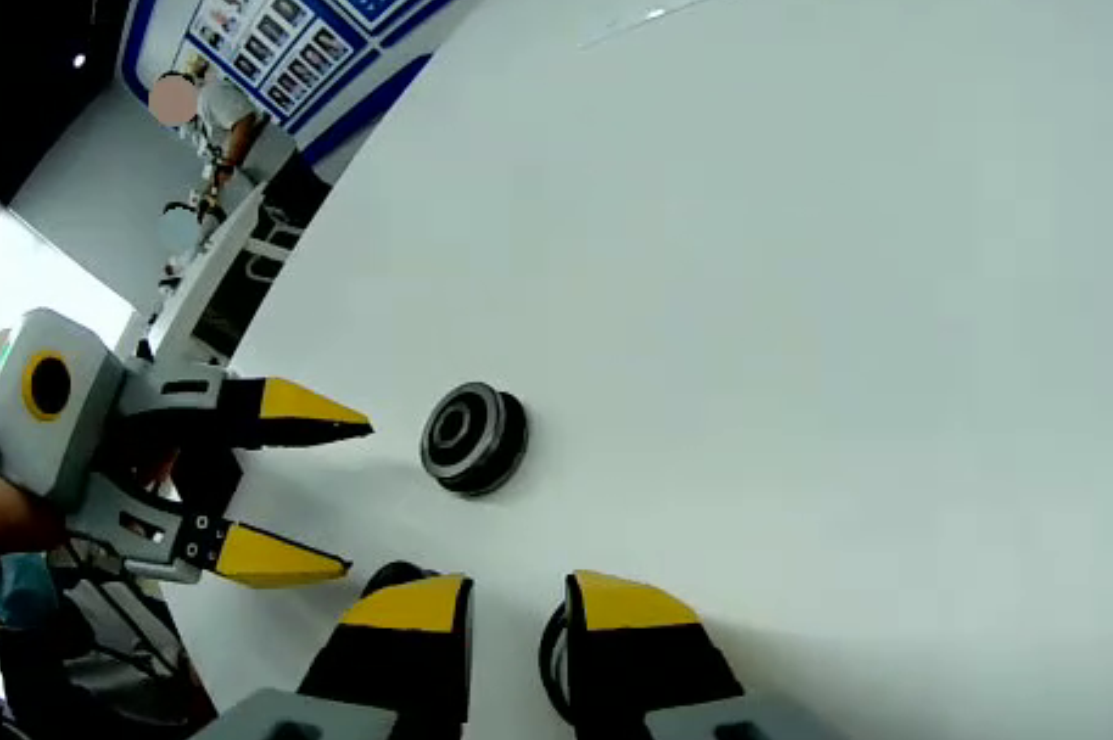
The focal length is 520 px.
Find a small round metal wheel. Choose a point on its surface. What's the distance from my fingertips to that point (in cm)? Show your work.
Where the fingertips would meet: at (534, 569), depth ~ 12.5 cm
Small round metal wheel: at (478, 432), depth ~ 18.7 cm
Forward = object depth - fingertip depth = 18.7 - 12.5 = 6.2 cm
Right of the fingertips ~ -1.9 cm
Down from the fingertips ~ -2.6 cm
Straight-line distance = sqrt(forward**2 + right**2 + down**2) = sqrt(6.2**2 + (-1.9)**2 + (-2.6)**2) = 7.0 cm
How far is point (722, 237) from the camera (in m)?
0.188
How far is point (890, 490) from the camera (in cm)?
10.2
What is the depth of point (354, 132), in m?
3.064
